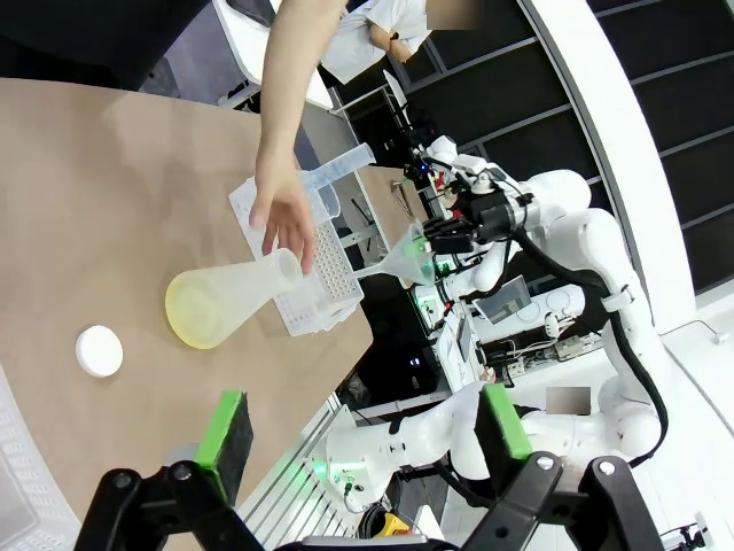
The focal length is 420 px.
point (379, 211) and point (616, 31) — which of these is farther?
point (616, 31)

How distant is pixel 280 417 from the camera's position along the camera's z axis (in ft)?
1.968

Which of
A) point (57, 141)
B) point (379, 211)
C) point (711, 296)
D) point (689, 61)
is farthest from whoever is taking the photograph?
point (711, 296)

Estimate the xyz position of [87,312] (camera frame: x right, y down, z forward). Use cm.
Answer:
(-29.1, 3.1, 36.7)

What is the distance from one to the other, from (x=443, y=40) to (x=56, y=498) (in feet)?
16.295

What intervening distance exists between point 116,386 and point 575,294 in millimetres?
3518

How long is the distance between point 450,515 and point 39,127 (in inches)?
145.45

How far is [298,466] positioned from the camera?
0.799 meters

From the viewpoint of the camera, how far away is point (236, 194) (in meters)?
0.665

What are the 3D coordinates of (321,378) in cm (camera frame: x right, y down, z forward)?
(-8.0, 17.4, 74.1)

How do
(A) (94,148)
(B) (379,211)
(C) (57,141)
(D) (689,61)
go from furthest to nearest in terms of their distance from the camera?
(D) (689,61) → (B) (379,211) → (A) (94,148) → (C) (57,141)

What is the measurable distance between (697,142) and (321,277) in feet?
15.221

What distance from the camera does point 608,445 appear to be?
66.8cm

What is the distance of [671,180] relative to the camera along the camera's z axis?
352.7 centimetres

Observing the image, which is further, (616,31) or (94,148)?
(616,31)

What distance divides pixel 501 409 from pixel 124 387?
397mm

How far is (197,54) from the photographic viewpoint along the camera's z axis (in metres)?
2.275

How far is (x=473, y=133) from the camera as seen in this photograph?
431.3 centimetres

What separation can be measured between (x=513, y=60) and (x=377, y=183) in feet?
10.185

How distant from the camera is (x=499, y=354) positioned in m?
4.190

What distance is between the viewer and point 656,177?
11.732 ft

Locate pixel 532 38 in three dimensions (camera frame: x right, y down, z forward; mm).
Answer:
(1825, -2665, 3740)

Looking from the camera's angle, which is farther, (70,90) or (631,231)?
(631,231)
